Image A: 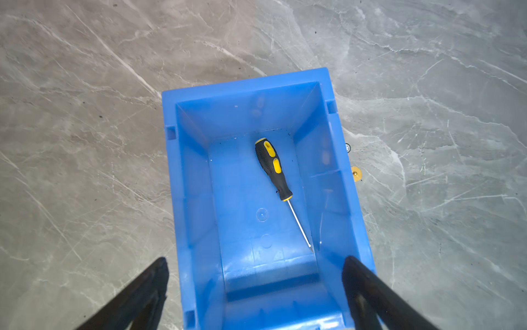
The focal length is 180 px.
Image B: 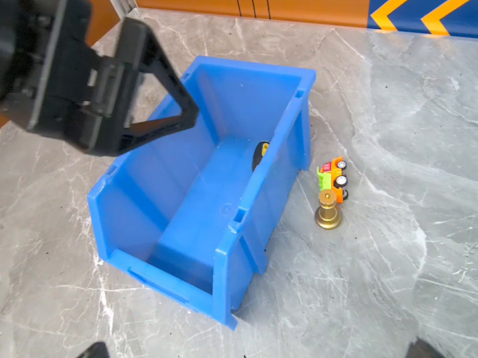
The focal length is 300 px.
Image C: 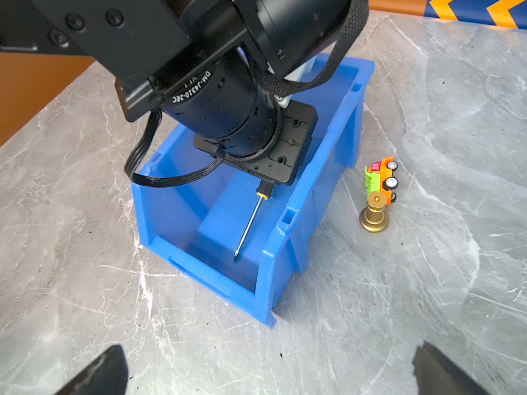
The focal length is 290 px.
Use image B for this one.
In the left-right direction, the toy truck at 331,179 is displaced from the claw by 8.6 centimetres right.
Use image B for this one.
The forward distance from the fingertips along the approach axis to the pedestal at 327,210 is 21.2 centimetres.
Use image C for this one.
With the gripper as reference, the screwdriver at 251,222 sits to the left.
